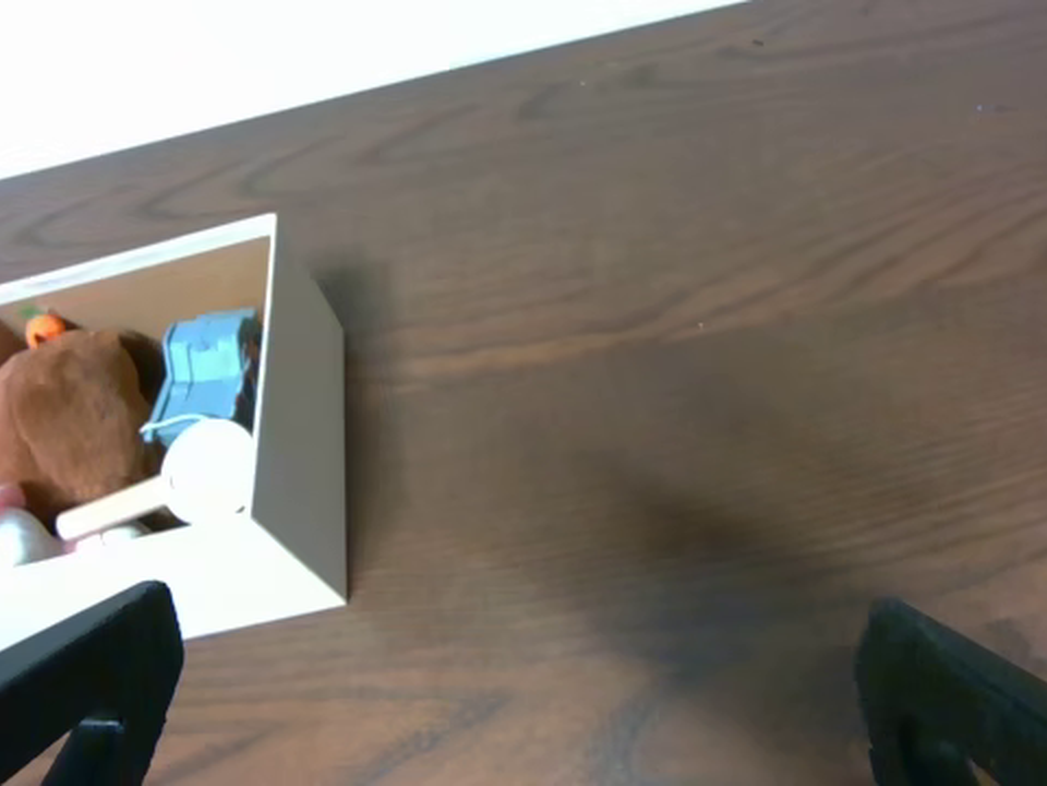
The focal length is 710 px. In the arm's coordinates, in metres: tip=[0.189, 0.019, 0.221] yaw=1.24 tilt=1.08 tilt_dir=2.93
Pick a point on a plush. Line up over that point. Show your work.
Plush: at (66, 411)
Going straight down, the gripper lands: below the picture
Gap right in the picture ≈ -0.261 m
Gap up in the picture ≈ 0.171 m
Picture right, in the arm's axes = (cos(yaw), sin(yaw)) = (cos(1.24), sin(1.24)) = (0.325, 0.946)
Picture up, in the arm's axes = (-sin(yaw), cos(yaw)) = (-0.946, 0.325)
Move = gap right · picture right + gap up · picture up = -0.261 · (0.325, 0.946) + 0.171 · (-0.946, 0.325) = (-0.247, -0.191) m
Goal = tip + move = (0.189, 0.019) + (-0.247, -0.191) = (-0.058, -0.172) m
Distance to move = √((-0.247)² + (-0.191)²) = 0.312 m
Lined up before the move (within 0.02 m)? 0.312 ≥ 0.02, so no
